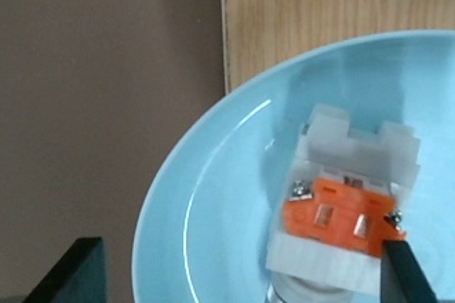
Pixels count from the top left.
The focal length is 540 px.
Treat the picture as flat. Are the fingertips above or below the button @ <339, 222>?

below

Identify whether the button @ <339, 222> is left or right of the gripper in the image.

right

